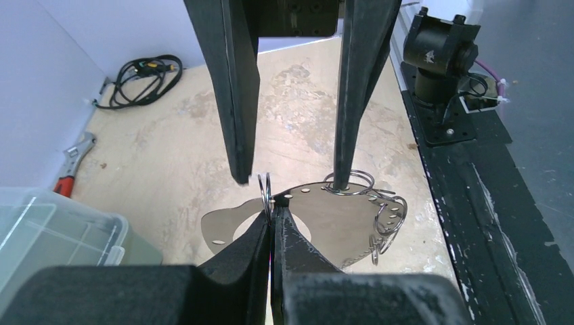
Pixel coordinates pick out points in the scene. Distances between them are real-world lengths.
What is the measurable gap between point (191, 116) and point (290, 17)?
0.524 metres

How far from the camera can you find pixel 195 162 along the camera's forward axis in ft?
1.767

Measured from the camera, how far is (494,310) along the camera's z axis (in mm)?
312

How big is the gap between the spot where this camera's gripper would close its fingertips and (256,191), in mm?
328

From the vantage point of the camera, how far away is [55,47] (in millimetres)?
675

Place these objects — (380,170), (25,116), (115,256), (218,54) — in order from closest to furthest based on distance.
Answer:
(218,54) → (115,256) → (380,170) → (25,116)

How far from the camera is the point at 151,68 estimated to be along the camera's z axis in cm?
75.2

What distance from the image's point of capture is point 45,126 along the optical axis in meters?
0.624

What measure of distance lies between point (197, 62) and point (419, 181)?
0.636m

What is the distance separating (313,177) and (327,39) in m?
0.368

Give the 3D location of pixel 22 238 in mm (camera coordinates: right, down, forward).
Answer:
(-243, 67, 260)

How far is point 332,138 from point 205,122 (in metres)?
0.268

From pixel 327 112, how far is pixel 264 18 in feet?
1.326

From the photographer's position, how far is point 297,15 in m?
0.137

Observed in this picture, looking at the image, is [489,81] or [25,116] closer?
[489,81]

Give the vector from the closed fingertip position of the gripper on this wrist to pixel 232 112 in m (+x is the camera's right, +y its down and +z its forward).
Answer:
(-0.013, -0.043, -0.045)

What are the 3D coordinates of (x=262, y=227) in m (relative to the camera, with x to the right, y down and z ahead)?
(-0.011, 0.024, 0.115)

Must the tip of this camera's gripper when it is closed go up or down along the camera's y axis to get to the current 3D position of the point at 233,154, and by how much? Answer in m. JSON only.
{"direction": "up", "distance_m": 0.028}

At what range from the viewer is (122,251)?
333 millimetres

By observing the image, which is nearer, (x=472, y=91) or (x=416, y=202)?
(x=416, y=202)

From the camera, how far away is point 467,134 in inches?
16.99

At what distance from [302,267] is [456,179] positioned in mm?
397

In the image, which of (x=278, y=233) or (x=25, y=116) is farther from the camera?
(x=25, y=116)

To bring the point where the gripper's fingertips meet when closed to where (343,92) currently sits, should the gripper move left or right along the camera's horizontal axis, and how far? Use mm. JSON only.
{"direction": "right", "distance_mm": 25}

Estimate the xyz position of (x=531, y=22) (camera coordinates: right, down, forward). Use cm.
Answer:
(44.3, -26.3, 53.2)

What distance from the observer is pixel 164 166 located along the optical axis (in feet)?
1.812

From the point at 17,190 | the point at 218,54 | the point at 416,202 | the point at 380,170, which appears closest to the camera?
the point at 218,54
